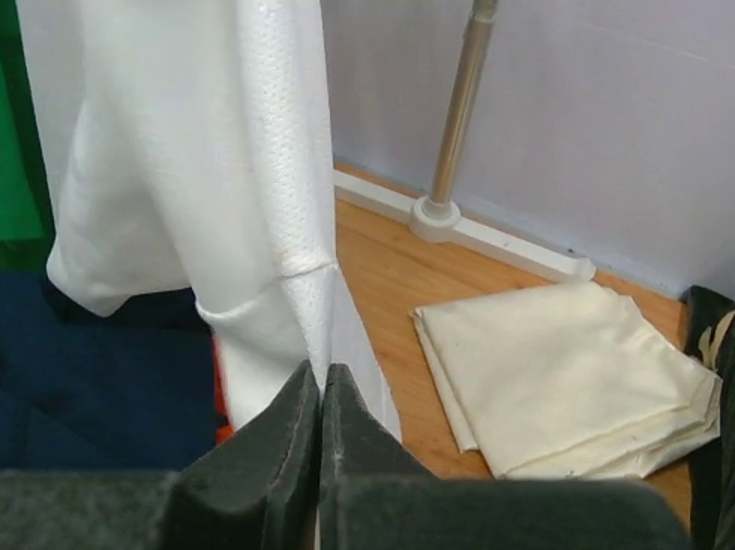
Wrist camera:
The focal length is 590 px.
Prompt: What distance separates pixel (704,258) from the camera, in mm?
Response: Around 659 millimetres.

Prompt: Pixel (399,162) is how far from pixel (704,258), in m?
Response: Somewhere around 0.376 metres.

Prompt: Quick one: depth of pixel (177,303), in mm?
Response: The depth is 328 millimetres.

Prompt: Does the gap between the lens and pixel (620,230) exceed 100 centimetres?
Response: No

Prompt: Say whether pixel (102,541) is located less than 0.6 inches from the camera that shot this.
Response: No

